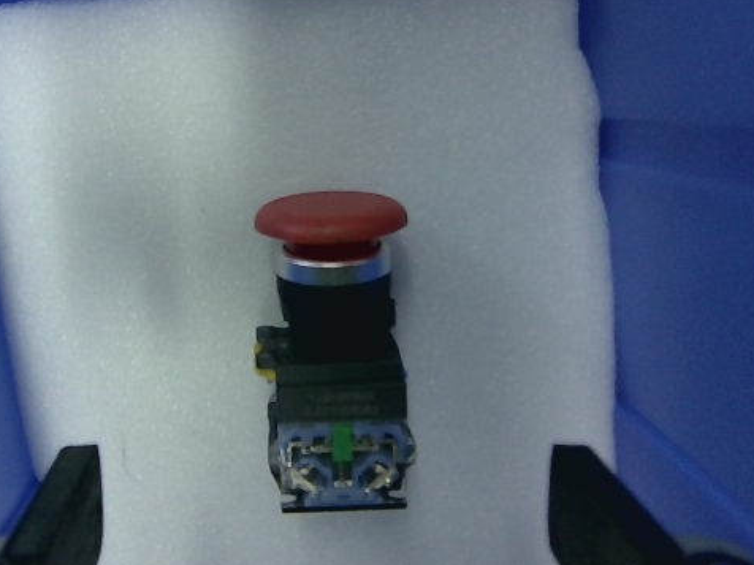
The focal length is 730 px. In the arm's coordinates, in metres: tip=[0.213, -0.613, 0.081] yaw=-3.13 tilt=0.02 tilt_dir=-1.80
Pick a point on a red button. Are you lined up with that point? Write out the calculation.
Red button: pixel (322, 225)
Going straight down, the gripper lands at: (325, 419)
Offset right in the image ≈ 0.000 m
Offset up in the image ≈ 0.049 m
Image right, in the arm's axes = (cos(yaw), sin(yaw)) = (cos(-3.13), sin(-3.13)) = (-1.000, -0.012)
Image up, in the arm's axes = (-sin(yaw), cos(yaw)) = (0.012, -1.000)
Move = offset right * image right + offset up * image up = 0.000 * (-1.000, -0.012) + 0.049 * (0.012, -1.000) = (0.001, -0.049) m
New position = tip + move = (0.213, -0.613) + (0.001, -0.049) = (0.214, -0.662) m
Distance to move = sqrt(0.001^2 + (-0.049)^2) = 0.049 m
Lined up (within 0.02 m)? 0.049 >= 0.02, so no
